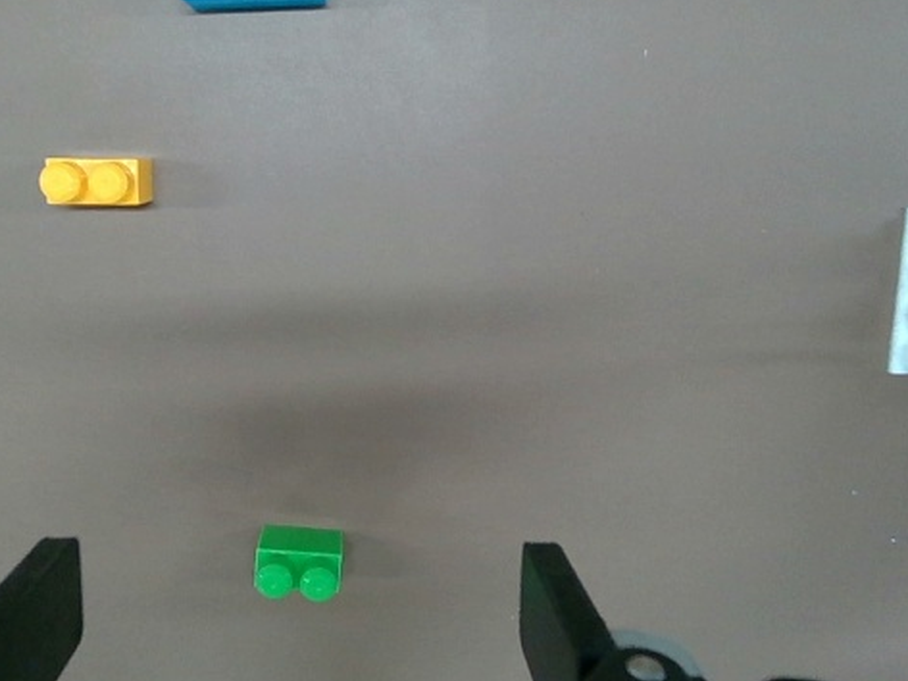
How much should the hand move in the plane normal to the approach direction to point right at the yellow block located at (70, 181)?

Move 6.9 inches left and 3.7 inches up.

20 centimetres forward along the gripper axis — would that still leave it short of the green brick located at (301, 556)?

yep

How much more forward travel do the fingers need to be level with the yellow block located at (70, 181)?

Around 13.0 inches forward.

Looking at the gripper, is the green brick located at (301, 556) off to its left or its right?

For the green brick located at (301, 556), it's left.

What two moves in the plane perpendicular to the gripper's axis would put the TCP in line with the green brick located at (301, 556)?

Go 1.1 inches left and 7.0 inches down.

